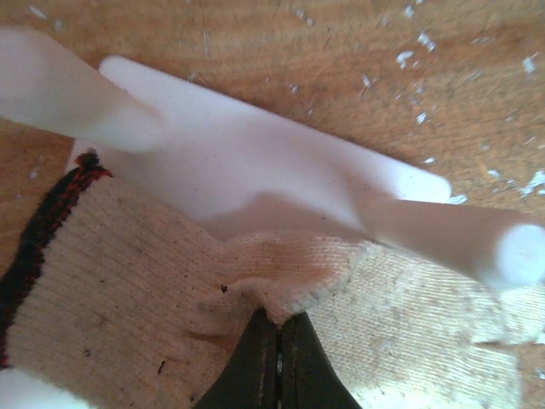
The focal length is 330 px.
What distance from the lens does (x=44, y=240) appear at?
10.7cm

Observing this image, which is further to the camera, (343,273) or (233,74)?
(233,74)

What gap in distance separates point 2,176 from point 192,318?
8.4 centimetres

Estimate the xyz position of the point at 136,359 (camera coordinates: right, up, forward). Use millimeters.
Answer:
(-43, -49, 105)

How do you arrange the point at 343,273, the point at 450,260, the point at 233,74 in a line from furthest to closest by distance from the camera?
1. the point at 233,74
2. the point at 343,273
3. the point at 450,260

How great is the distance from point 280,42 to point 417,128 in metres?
0.060

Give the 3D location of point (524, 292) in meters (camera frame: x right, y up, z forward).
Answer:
(0.099, -0.034, 0.127)

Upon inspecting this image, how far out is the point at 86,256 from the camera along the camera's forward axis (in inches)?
4.18

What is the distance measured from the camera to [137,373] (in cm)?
10.6

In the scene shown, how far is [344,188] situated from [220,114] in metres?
0.047

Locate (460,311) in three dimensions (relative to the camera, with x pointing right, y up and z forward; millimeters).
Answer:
(67, -38, 116)

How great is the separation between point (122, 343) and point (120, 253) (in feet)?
0.094

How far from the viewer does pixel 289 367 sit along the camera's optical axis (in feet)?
0.215

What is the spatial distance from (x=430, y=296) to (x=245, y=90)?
0.097 m

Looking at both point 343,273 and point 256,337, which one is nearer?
point 256,337

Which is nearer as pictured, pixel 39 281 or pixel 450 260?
pixel 450 260

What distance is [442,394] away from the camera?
114 mm

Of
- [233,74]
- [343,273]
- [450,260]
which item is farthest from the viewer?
[233,74]

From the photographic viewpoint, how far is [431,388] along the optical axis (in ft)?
0.372

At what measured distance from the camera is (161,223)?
10.6cm

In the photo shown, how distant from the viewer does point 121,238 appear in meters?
0.106

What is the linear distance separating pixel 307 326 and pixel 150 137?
7.2cm

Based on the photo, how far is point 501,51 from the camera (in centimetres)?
12.4
